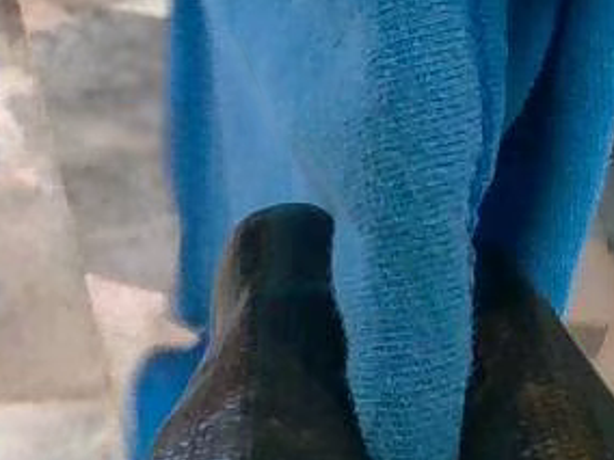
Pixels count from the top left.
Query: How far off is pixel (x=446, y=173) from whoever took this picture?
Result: around 2.4 inches
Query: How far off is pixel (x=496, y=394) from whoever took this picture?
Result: around 2.4 inches
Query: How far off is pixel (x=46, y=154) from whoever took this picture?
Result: around 39.0 inches
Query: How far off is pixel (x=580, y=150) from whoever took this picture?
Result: around 3.1 inches
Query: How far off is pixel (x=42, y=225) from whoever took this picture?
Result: around 36.4 inches
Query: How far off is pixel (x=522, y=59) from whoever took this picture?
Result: around 3.0 inches
